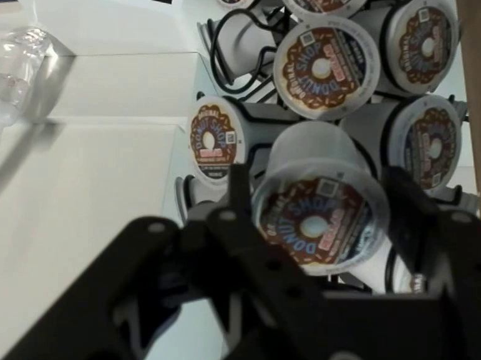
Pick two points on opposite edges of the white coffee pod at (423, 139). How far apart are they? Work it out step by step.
Real size ≈ 5.7 cm
Endpoints: (358, 110), (459, 156)
Size in the image = √((459 − 358)² + (156 − 110)²) = 111 px
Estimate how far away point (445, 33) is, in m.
0.24
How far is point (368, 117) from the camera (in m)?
0.22
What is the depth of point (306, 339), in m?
0.07
